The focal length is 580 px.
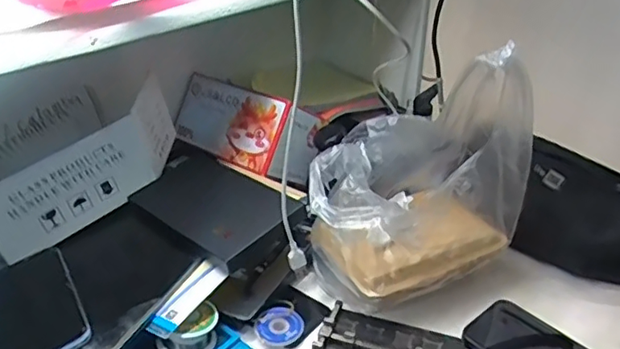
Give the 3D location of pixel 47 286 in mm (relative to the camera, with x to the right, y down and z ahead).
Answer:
(-269, 115, 592)

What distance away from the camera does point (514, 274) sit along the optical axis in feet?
2.100

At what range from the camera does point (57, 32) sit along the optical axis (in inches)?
17.83

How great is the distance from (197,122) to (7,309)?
32.4 cm

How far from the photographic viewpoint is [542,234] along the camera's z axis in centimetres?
63.5

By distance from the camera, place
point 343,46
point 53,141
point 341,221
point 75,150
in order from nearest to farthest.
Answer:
1. point 341,221
2. point 75,150
3. point 53,141
4. point 343,46

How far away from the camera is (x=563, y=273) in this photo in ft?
2.067

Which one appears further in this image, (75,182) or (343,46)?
(343,46)

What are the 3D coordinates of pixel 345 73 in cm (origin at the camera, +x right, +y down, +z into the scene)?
(5.7, -16.5, 94.1)

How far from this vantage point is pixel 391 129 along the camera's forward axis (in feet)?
1.881

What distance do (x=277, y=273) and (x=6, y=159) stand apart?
0.319 metres

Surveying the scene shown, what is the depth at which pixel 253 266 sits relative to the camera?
59.4cm

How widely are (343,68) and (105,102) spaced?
15.74 inches

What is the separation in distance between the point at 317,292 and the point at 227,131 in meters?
0.244

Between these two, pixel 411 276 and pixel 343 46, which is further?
pixel 343 46

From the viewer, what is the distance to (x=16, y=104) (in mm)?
619

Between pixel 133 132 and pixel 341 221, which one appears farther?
pixel 133 132

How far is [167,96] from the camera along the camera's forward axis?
2.505 feet

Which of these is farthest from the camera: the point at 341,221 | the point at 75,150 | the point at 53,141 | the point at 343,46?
the point at 343,46

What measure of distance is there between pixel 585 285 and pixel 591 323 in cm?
7.4

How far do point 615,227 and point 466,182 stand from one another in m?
0.197

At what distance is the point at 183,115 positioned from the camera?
783 mm

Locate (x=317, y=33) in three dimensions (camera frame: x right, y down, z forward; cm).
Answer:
(1.2, -22.8, 92.9)
